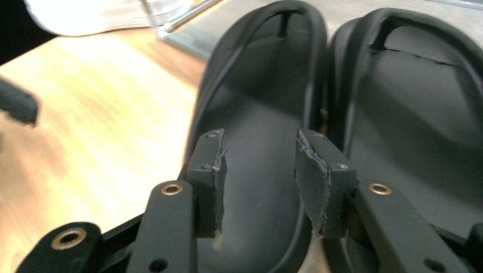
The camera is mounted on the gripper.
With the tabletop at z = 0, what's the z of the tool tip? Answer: 0.083 metres
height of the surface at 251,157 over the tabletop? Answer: 0.026 metres
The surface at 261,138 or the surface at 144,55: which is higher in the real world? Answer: The surface at 261,138
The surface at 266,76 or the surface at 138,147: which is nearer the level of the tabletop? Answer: The surface at 138,147
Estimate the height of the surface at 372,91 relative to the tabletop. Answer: 0.021 metres
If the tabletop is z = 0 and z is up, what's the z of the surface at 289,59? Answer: 0.040 metres
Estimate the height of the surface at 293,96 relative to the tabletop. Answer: 0.037 metres
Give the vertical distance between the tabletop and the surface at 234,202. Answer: 0.021 metres
